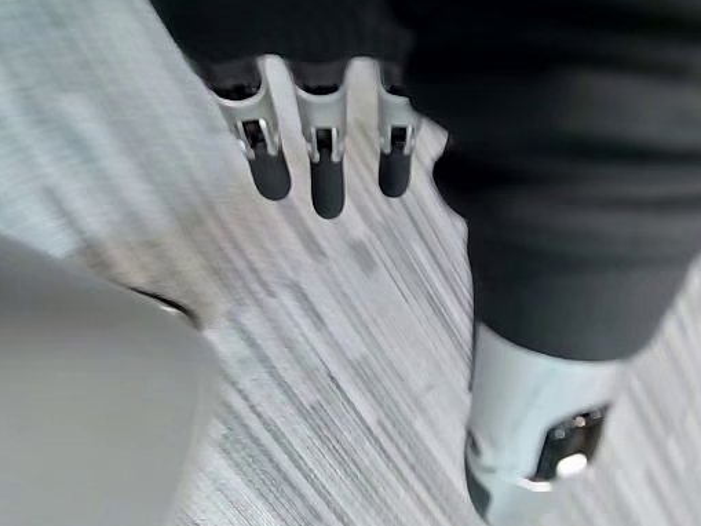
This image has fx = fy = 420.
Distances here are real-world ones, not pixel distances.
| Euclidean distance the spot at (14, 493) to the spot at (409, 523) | 625 millimetres |
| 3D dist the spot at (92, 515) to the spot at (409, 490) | 569 millimetres |
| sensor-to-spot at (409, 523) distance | 650 millimetres |
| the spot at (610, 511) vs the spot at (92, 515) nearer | The spot at (92, 515) |
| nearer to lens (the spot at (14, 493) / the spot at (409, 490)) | The spot at (14, 493) |
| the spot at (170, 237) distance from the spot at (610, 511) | 1039 millimetres |
